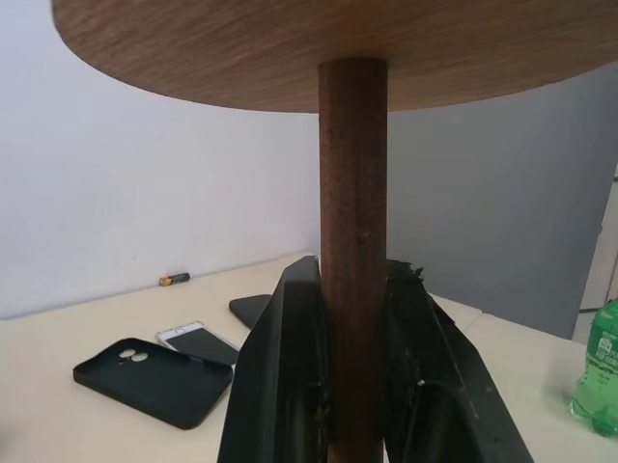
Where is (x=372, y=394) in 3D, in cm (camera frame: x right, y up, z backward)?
(1.2, -3.0, -7.1)

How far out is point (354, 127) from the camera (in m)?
0.070

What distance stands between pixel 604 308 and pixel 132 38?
0.452 meters

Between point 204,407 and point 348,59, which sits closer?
point 348,59

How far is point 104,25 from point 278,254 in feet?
2.403

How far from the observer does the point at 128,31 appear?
0.204 feet

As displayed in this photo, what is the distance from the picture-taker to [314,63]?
7.4 centimetres

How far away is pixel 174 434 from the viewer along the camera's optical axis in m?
0.313

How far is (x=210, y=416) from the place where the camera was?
0.335 m

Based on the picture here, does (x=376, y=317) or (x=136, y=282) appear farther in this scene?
(x=136, y=282)

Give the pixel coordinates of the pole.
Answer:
[354, 174]

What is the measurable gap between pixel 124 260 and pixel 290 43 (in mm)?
637

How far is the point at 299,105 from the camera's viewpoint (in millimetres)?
112

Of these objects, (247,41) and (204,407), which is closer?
(247,41)

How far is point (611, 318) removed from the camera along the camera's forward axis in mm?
355

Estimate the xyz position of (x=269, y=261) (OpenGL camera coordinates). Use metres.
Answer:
(-0.077, -0.056, -0.745)

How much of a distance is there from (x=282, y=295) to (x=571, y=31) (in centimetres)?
6.7

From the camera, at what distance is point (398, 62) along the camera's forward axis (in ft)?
0.244
